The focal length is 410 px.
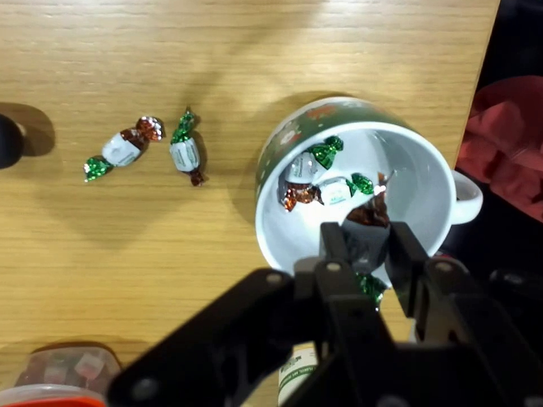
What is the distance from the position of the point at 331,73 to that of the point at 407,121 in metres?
0.069

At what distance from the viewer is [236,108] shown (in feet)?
0.953

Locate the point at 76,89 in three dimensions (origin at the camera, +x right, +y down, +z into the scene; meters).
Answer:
(-0.127, -0.075, 0.278)

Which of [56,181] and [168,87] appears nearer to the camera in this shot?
[168,87]

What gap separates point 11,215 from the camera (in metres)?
0.318

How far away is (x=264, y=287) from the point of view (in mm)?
115

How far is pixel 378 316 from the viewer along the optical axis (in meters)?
0.096

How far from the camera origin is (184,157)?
28.7 centimetres

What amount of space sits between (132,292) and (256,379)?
276 mm

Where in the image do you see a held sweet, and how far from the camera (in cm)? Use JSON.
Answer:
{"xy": [366, 249], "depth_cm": 16.1}

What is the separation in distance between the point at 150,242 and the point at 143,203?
0.036 metres

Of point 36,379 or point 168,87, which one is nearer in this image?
point 168,87

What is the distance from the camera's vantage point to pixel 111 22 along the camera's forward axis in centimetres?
26.0

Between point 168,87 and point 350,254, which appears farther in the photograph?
point 168,87

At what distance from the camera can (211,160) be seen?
30.8cm

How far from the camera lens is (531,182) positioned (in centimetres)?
51.4

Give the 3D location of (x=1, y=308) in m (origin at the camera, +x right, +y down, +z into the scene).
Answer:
(-0.227, 0.089, 0.360)

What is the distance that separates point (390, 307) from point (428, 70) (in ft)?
0.722
